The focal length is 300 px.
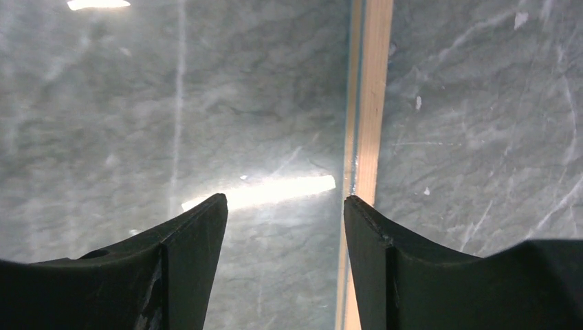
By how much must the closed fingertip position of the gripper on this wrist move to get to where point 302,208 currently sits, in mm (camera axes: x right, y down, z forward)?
(10, 15, 74)

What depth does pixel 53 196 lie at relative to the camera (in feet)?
0.710

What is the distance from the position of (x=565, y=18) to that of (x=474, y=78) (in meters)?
0.060

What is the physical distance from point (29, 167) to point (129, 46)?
117mm

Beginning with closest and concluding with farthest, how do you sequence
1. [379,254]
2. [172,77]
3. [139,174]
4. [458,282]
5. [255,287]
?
[458,282], [379,254], [172,77], [139,174], [255,287]

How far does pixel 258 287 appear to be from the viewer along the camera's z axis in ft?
0.818

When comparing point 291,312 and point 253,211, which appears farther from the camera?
point 291,312

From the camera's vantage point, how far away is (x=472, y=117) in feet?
0.660

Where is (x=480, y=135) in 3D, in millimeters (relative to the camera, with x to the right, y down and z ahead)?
(128, -20, 206)

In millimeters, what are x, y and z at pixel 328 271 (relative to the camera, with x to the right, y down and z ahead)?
(26, 88, 244)

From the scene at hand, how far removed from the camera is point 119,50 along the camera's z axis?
182mm

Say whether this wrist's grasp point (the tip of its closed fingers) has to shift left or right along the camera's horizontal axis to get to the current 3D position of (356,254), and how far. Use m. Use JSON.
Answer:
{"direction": "right", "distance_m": 0.029}

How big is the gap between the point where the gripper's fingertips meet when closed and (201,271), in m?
0.054

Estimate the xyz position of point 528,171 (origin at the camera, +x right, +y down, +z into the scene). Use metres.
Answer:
(0.170, 0.006, 0.216)

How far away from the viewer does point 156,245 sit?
8.2 cm

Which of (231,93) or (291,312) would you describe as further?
(291,312)

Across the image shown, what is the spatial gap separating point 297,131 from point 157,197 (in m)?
0.114

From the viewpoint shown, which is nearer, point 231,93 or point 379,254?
point 379,254

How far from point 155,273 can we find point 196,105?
0.140 m

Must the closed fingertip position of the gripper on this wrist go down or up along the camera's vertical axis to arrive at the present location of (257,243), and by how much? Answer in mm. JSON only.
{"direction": "down", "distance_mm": 44}

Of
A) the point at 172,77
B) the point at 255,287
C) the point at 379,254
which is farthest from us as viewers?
the point at 255,287

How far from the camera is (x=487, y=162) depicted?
0.699ft

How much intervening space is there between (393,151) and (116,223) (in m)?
0.212

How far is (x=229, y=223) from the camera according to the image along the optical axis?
227mm

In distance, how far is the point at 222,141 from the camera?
0.204m

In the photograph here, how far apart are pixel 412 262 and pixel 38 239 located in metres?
0.283

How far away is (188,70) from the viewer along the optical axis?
187mm
